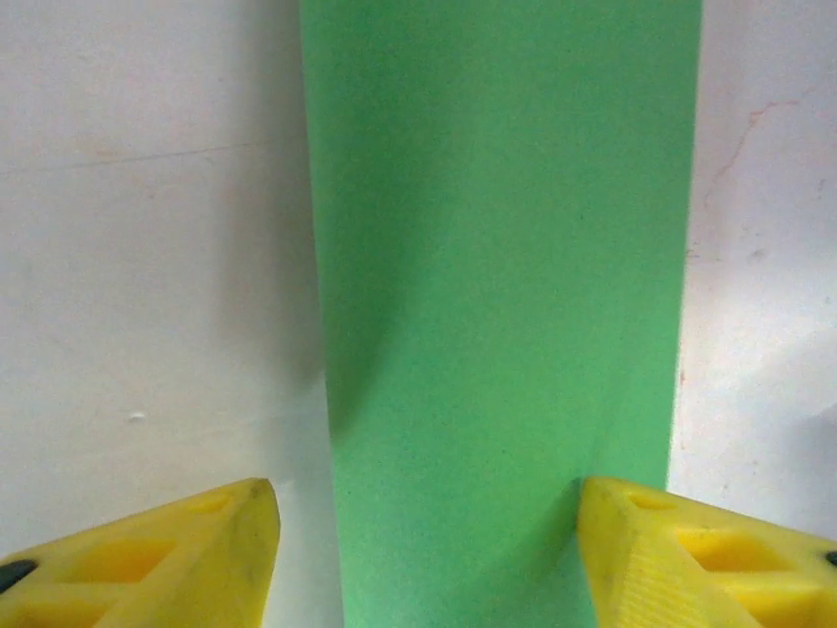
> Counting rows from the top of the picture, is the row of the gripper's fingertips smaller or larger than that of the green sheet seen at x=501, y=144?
larger
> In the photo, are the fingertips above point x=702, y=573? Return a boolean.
true
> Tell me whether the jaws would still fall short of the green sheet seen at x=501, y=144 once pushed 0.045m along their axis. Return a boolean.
false
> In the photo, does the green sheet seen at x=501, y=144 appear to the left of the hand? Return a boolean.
false
